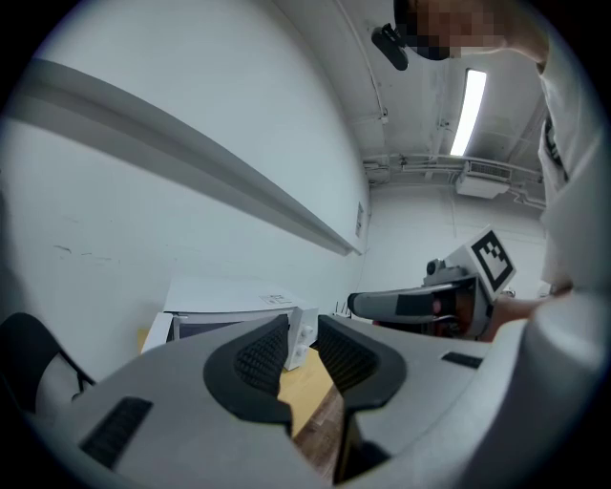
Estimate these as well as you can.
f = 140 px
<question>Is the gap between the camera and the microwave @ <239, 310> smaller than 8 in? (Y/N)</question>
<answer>N</answer>
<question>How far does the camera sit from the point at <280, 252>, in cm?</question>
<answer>105.0</answer>
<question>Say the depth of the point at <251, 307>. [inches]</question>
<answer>14.1</answer>
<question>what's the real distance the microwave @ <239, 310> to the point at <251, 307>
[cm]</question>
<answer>4.3</answer>
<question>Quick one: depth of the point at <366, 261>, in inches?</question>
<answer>115.5</answer>
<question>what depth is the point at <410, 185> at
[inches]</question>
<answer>110.0</answer>
